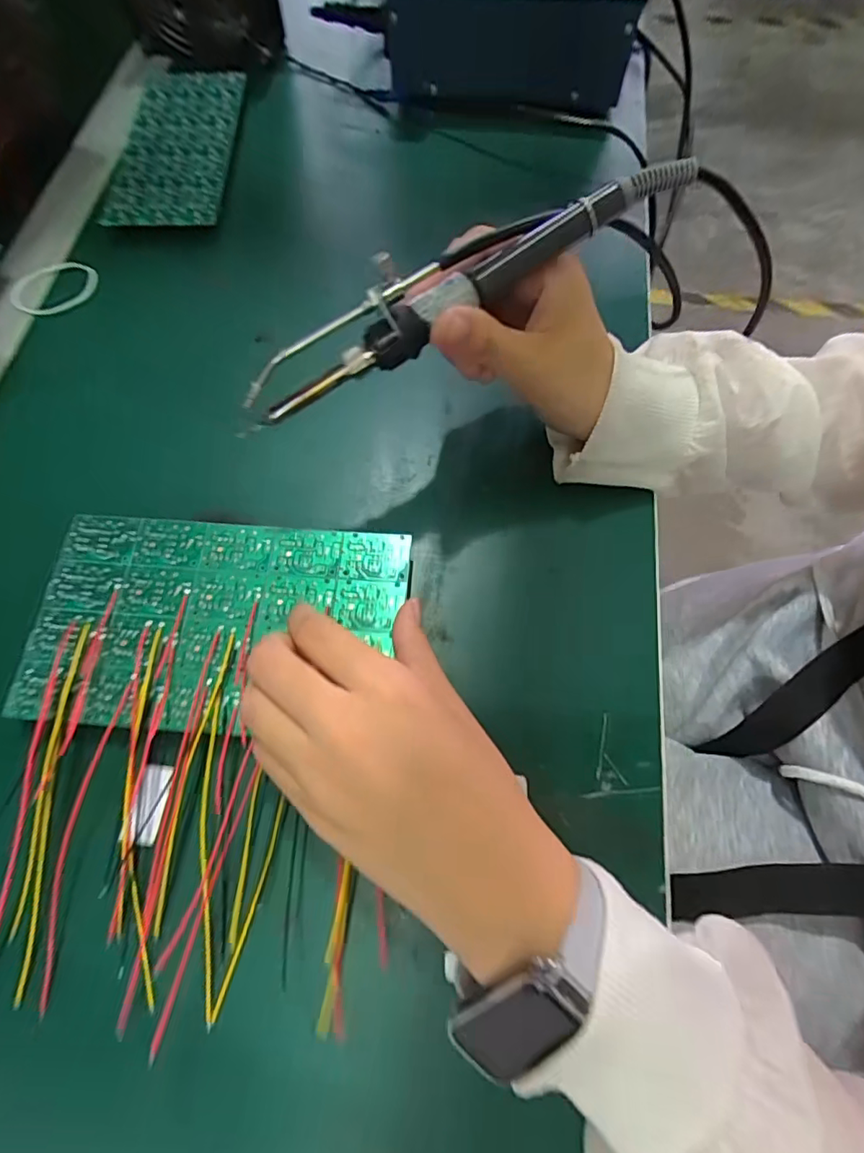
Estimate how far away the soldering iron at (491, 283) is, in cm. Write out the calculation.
Edges: (246, 400), (697, 175)
Real size parallel to the image plane ≈ 20.5 cm
Size in pixels = sqrt((697 - 246)^2 + (400 - 175)^2) = 504 px
Focal length ≈ 540 px
Depth = focal length * real size / size in pixels = 540 * 20.5 / 504 = 22.0 cm
